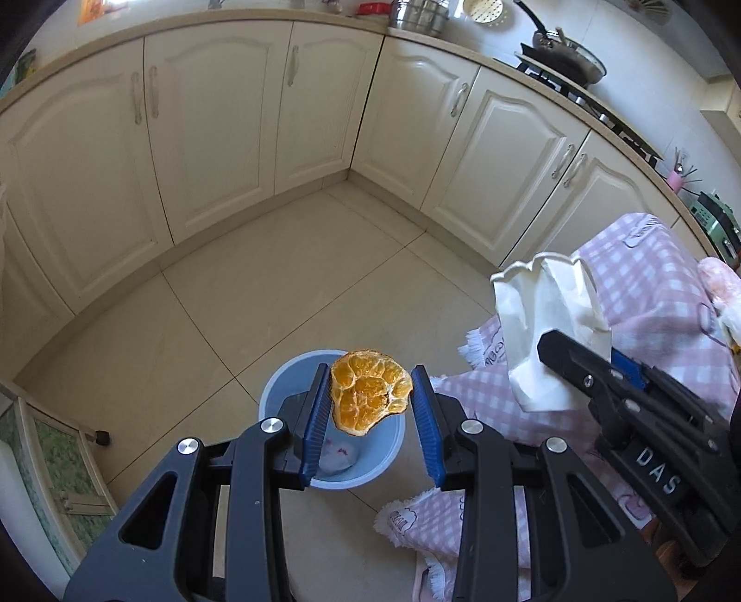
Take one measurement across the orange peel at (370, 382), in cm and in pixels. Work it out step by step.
Real span ≈ 3.2 cm
Opposite edges: (367, 349), (375, 425)
Span in the image = √((375 - 367)² + (425 - 349)²) = 76 px
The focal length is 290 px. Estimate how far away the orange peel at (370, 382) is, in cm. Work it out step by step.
Distance = focal length · real span / span in the image = 290 · 3.2 / 76 = 12.2 cm
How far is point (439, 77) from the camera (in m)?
0.746
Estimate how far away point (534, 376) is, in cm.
12.7
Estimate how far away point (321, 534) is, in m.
0.488
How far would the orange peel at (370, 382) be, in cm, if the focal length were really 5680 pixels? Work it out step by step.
Distance = focal length · real span / span in the image = 5680 · 3.2 / 76 = 239.2 cm
